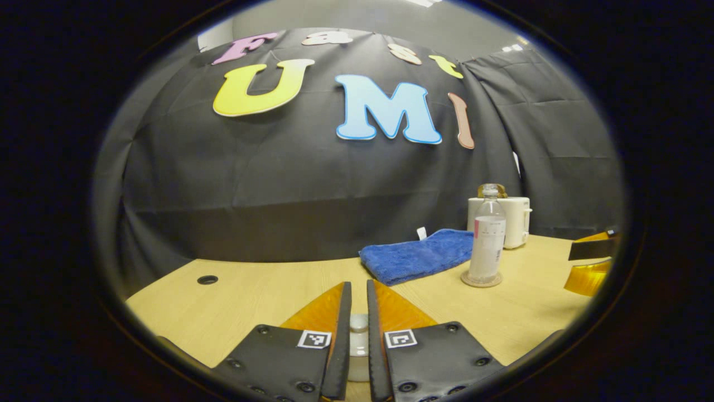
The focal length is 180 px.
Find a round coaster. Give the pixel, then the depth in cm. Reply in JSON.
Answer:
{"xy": [480, 281], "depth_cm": 26.0}

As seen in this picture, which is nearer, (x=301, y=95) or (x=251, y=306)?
(x=251, y=306)

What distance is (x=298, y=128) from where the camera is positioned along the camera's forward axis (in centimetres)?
46.7

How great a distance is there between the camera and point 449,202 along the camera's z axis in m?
0.596

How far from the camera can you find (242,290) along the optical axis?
0.287m

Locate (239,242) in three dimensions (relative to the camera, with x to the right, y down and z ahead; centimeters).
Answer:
(-34.9, 12.4, 43.9)

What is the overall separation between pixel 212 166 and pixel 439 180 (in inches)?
29.72

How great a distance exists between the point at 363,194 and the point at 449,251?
30.8 centimetres

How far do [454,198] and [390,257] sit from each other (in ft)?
1.273

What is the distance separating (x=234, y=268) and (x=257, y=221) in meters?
0.181

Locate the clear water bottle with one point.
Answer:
(487,239)

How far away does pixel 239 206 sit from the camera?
1.411ft

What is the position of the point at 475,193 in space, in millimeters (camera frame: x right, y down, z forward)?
(506, -58, 633)

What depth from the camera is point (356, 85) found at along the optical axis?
19.88 inches

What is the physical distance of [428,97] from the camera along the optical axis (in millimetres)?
573

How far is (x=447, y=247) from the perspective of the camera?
0.454 meters

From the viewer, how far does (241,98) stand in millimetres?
391

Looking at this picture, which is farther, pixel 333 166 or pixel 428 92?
pixel 428 92

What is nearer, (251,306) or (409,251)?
(251,306)

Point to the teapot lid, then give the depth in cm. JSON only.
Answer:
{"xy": [357, 334], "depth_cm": 6.6}
